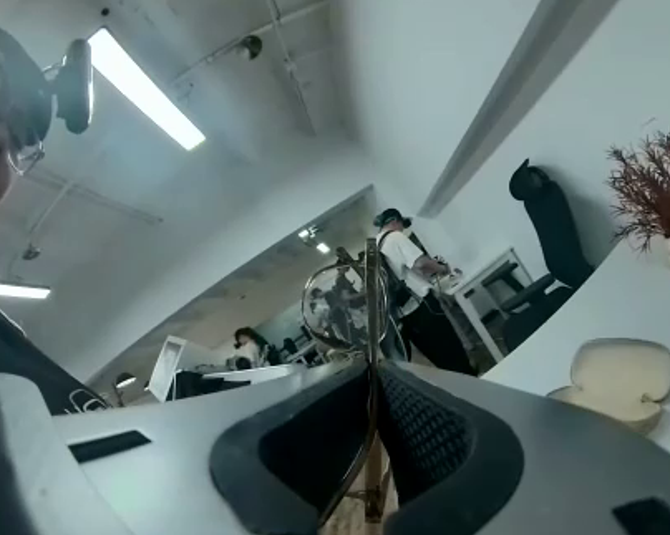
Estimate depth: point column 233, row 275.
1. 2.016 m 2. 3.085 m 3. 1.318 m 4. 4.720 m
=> 2. 3.085 m
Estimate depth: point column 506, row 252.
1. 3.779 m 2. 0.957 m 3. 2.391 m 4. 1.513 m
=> 4. 1.513 m
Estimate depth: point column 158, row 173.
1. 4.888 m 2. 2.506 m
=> 2. 2.506 m
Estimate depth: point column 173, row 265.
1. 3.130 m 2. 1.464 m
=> 1. 3.130 m
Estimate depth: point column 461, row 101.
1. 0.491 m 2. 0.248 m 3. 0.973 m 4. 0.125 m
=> 3. 0.973 m
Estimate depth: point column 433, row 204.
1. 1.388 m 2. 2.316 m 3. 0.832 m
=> 2. 2.316 m
